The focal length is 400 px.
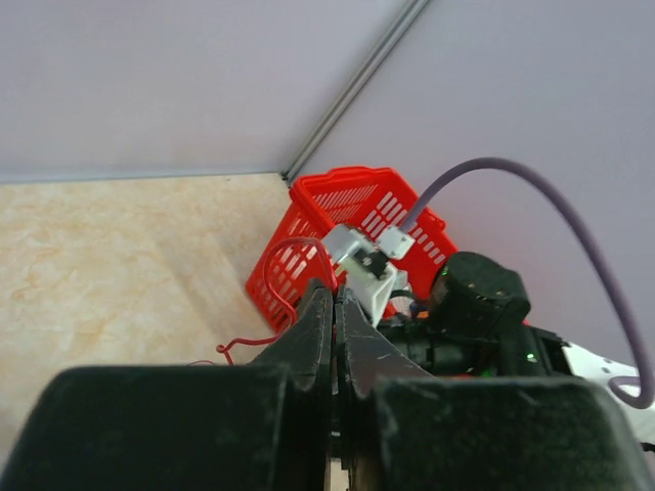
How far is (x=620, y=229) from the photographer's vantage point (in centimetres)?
66.9

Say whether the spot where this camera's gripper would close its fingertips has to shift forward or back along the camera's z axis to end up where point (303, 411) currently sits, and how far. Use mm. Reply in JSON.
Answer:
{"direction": "back", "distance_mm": 104}

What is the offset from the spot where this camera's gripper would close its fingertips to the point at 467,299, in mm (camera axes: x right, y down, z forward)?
(101, 21, 155)

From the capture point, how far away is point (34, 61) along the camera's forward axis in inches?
18.19

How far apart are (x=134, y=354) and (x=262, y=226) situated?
0.380m

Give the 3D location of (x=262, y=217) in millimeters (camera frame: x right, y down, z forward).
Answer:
(-148, -61, 845)

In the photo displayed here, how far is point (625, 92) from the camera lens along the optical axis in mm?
632

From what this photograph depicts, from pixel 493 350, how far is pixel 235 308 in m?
0.441

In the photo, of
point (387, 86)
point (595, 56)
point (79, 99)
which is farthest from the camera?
point (387, 86)

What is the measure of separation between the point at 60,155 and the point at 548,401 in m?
0.712

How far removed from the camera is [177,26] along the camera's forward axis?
53.5 cm

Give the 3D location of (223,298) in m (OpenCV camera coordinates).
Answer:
(-0.178, 0.085, 0.653)

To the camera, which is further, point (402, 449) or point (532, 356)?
point (532, 356)

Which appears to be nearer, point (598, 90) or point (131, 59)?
point (131, 59)

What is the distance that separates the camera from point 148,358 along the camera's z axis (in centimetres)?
51.8

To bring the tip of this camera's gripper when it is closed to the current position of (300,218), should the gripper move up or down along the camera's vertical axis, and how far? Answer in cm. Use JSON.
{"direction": "up", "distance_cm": 5.8}

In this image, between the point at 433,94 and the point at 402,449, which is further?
the point at 433,94

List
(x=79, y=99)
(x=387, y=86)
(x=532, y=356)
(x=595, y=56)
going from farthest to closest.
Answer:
(x=387, y=86), (x=595, y=56), (x=79, y=99), (x=532, y=356)

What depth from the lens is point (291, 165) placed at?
1023 mm

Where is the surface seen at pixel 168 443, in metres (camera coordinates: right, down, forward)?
(-0.013, 0.015, 0.030)

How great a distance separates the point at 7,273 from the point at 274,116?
0.535 m

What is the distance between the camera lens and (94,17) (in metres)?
0.464

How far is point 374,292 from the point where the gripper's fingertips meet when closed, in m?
0.155

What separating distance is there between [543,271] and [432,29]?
521 millimetres

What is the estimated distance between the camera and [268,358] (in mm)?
84

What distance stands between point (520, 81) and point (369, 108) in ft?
1.030

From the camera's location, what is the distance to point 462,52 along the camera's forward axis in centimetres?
76.3
